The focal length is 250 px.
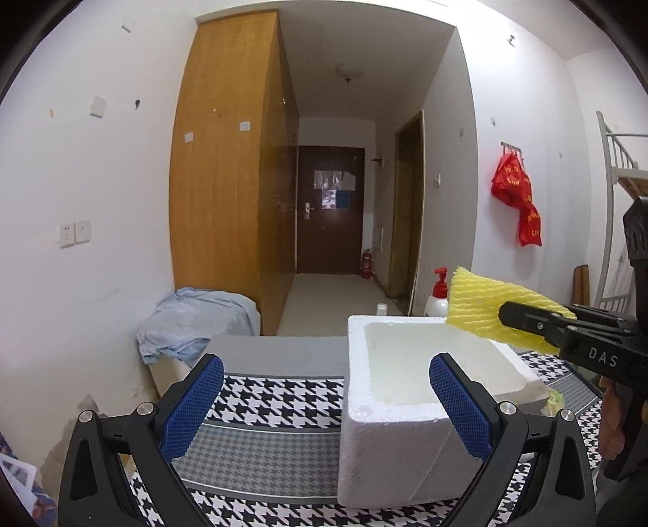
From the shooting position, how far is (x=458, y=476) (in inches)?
6.18

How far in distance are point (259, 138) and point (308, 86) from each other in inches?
74.26

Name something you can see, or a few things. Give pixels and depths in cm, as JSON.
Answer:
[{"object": "white foam box", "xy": [388, 389], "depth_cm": 31.1}, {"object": "table", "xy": [263, 410], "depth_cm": 34.2}]

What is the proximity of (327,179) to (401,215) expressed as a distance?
1497 mm

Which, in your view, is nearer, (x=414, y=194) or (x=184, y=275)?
(x=184, y=275)

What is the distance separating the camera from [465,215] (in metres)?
1.375

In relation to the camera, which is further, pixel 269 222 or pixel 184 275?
pixel 269 222

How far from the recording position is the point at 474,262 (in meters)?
1.329

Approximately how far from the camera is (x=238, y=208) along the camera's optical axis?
130.0 cm

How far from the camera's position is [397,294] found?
9.737 feet

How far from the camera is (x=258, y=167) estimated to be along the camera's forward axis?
1.239m

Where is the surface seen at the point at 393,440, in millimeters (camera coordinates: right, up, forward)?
(45, -107, 141)

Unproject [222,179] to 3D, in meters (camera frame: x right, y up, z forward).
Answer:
(-0.585, 0.582, 1.245)

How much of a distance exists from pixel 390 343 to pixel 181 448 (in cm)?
26.6

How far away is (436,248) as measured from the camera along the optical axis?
1807 mm

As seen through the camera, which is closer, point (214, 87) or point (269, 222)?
point (214, 87)

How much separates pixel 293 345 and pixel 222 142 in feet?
4.122

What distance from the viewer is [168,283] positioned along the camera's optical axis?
1320 millimetres
